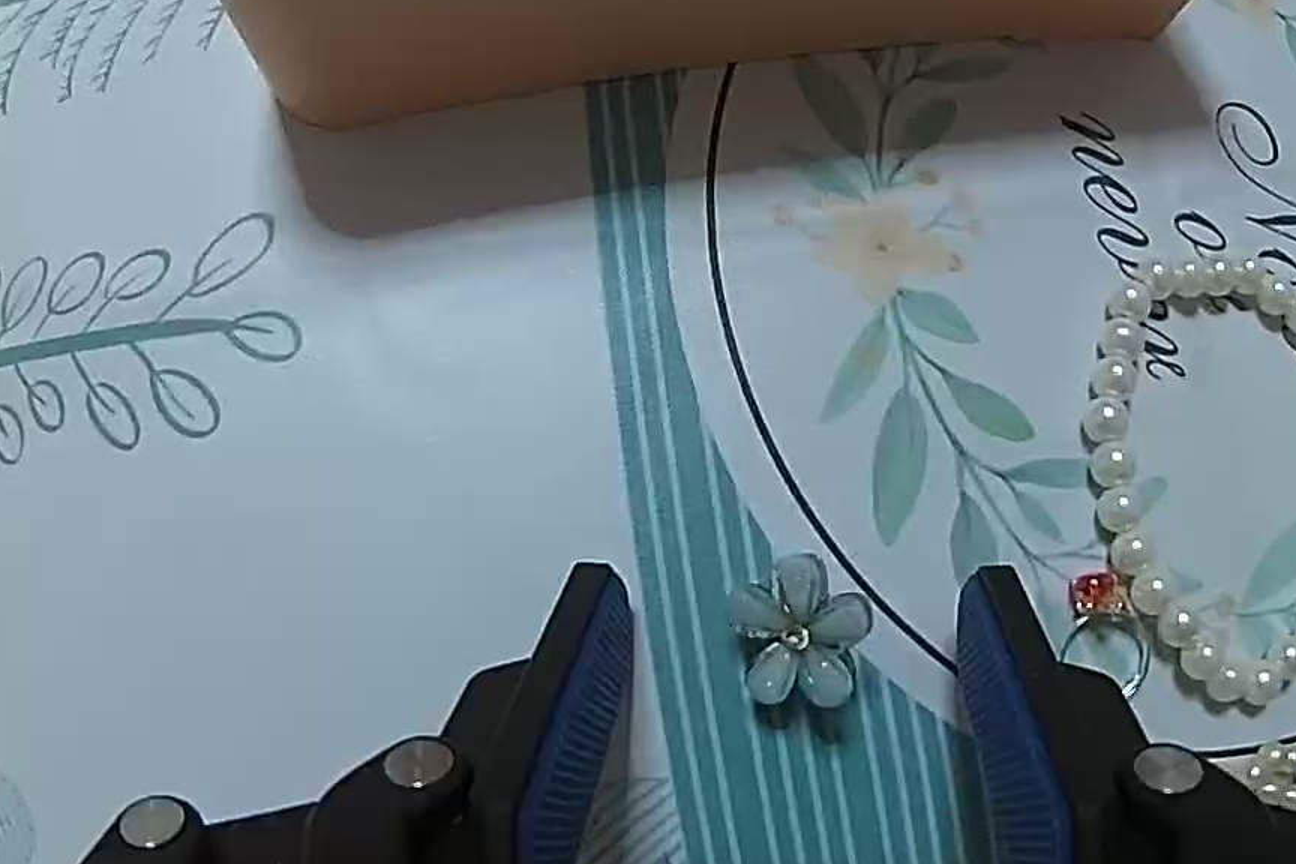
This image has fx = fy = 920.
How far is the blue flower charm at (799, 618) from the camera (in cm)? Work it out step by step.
Real span ≈ 2.0 cm
Endpoints: (796, 689), (803, 554)
Span in the image = √((803 − 796)² + (689 − 554)²) = 135 px
Distance = focal length × real span / span in the image = 920 × 2.0 / 135 = 13.6 cm
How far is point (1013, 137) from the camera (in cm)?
16.3
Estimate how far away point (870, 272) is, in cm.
15.0
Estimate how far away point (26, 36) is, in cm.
13.6
